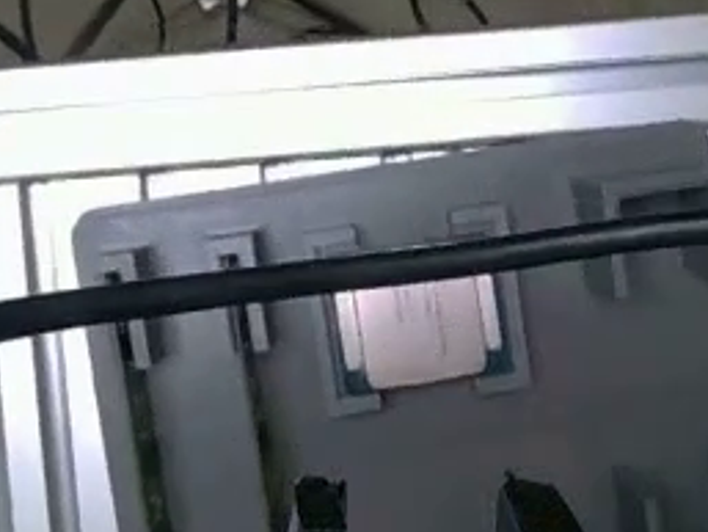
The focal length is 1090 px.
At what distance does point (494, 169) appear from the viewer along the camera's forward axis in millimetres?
347

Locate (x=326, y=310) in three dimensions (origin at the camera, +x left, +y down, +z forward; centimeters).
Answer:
(0.9, 1.3, 33.9)

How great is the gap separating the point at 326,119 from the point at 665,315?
0.414 ft

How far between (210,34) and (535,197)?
808 mm

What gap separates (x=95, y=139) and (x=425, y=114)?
0.355ft

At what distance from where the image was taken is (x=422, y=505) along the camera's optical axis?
353mm

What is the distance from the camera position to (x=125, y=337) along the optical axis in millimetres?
333

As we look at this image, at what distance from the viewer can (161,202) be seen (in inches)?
13.66

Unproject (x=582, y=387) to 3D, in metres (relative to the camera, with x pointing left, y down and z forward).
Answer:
(-0.073, 0.039, 0.351)

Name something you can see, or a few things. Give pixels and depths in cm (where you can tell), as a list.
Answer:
- silver processor chip (425, 332): 33.6 cm
- ram (257, 409): 34.9 cm
- black cable (623, 232)

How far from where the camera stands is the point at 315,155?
353 mm

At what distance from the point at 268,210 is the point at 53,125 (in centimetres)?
7.7

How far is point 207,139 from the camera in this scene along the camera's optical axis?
352 millimetres

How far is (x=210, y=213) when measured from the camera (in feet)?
1.135

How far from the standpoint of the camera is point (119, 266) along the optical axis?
323mm
